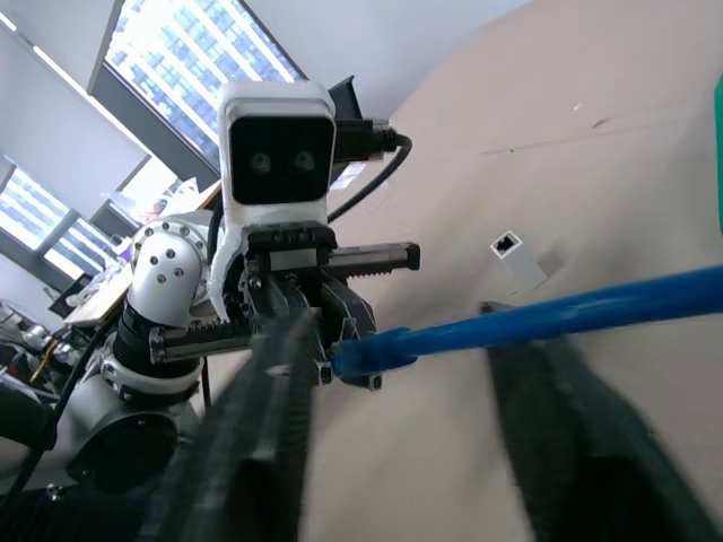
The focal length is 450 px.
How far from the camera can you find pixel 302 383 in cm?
7.8

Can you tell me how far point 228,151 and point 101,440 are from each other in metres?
0.234

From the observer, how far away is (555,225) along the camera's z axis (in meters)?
0.300

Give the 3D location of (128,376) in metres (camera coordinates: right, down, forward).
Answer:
(-0.155, 0.073, 0.302)

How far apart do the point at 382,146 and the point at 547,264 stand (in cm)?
13.5

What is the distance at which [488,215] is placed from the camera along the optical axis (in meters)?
0.362

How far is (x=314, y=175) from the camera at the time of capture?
0.642 ft

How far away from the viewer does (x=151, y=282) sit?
28.2 cm

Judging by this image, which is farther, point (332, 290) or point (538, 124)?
point (538, 124)

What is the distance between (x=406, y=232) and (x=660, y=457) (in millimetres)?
387

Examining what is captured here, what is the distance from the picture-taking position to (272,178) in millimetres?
191

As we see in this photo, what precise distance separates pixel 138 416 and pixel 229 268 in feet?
0.536

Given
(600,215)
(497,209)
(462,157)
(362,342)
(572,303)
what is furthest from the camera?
(462,157)

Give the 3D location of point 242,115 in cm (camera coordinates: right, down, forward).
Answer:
(-4.3, -5.9, 16.9)

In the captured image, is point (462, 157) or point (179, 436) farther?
point (462, 157)

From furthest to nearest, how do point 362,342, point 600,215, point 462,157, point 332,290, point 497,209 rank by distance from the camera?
point 462,157
point 497,209
point 600,215
point 332,290
point 362,342

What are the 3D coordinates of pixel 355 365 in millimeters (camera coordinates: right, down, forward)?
(0, 22, 104)

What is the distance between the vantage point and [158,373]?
0.307m

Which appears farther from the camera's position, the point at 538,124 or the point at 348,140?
the point at 538,124

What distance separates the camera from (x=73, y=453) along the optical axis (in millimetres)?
294

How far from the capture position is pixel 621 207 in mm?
269

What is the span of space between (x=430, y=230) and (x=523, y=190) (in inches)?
3.51

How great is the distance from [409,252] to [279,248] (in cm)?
6.4
